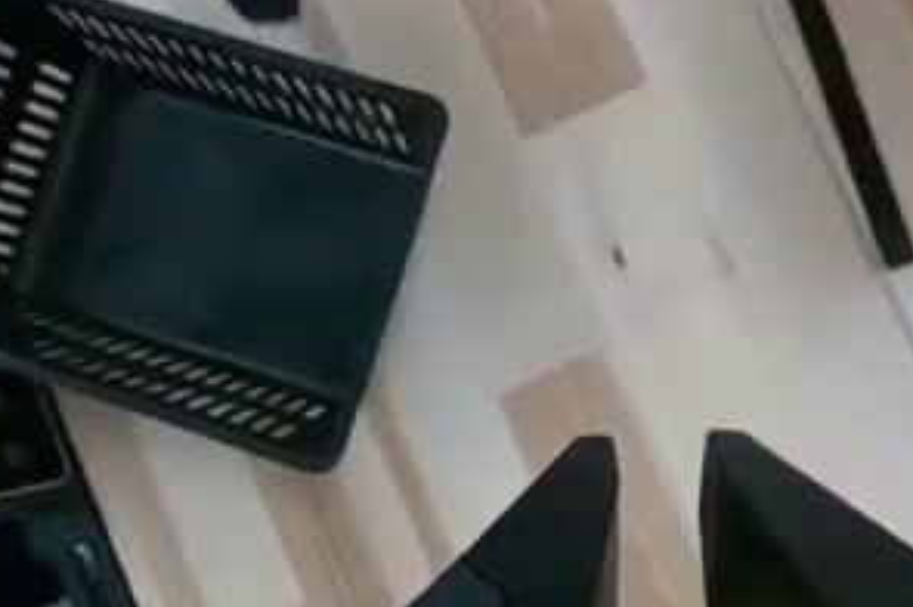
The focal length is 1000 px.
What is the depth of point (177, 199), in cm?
35.6
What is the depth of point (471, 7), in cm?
35.1
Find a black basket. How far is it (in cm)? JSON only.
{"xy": [165, 187], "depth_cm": 35.6}
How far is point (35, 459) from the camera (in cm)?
32.6
